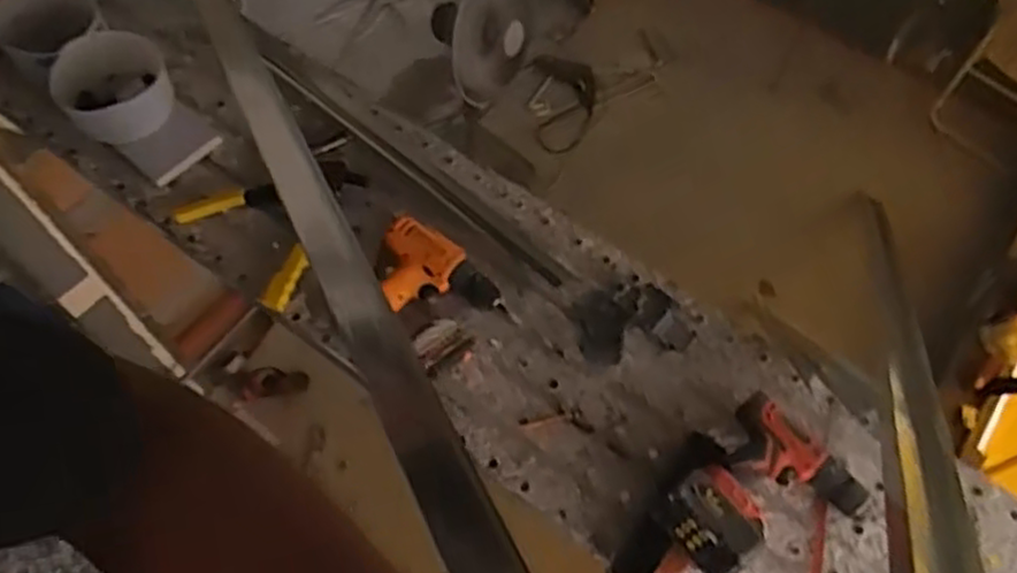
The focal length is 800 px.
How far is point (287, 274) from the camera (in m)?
1.121
